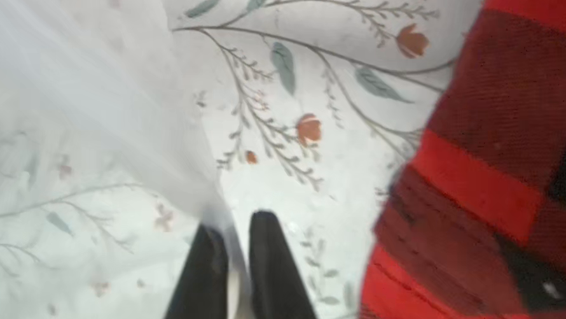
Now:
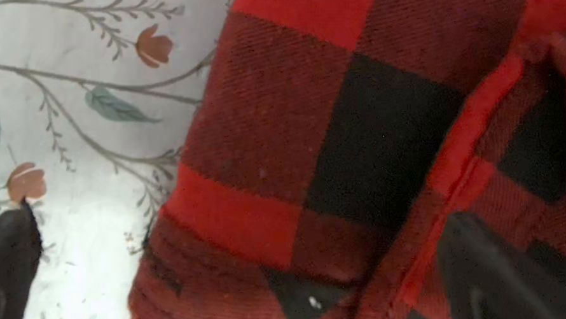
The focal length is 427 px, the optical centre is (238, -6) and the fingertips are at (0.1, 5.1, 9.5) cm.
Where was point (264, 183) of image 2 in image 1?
[501, 158]
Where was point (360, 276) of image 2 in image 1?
out of view
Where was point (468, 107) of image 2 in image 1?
out of view
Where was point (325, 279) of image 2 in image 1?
[565, 272]
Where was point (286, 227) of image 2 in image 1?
[524, 206]
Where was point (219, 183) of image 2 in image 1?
[456, 147]
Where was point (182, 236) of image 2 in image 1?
[419, 183]
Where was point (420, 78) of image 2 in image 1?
out of view
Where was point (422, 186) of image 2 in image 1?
out of view
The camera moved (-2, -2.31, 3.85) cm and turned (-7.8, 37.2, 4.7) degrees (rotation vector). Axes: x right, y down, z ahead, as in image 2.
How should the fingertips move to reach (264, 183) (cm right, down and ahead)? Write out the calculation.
Same point in image 1: (501, 158)
Lens distortion: small
Without the rotation = (501, 158) rotated by (7.8, -37.2, -4.7) degrees = (201, 66)
Parallax in y = 66 - 183 = -117 px
Pixels from centre = 66 - (-6) = 72 px
Depth = (focal length · move down - pixels from centre · move ahead) / parallax = (427 · (-2.31) - 72 · 3.85) / (-117) = (-986.37 - 277.2) / (-117) = -1263.57 / (-117) = 10.8 cm
Right of the camera ≈ 0.7 cm
Down from the camera ≈ 4.5 cm
From the fingertips = (right, down, depth) - fingertips = (0.7, 4.5, 10.8) - (0.1, 5.1, 9.5) = (0.6, -0.6, 1.3) cm
Is that point where the fingertips would close? maybe
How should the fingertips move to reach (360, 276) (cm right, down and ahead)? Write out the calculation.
Same point in image 1: out of view, so can't triangulate
Estimated depth ≈ 11.4 cm
Right of the camera ≈ 3.3 cm
Down from the camera ≈ 7.0 cm
From the fingertips = (right, down, depth) - fingertips = (3.3, 7.0, 11.4) - (0.1, 5.1, 9.5) = (3.2, 1.9, 1.9) cm
Is that point where the fingertips would close? no
